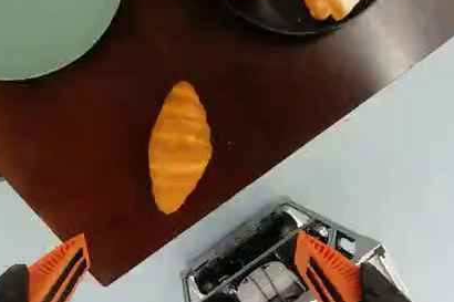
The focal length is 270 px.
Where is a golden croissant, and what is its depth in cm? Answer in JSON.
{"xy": [179, 138], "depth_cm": 27.2}
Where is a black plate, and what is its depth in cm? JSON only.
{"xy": [278, 13], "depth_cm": 29.7}
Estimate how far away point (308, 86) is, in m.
0.32
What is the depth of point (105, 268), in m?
0.34
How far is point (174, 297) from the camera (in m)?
1.19
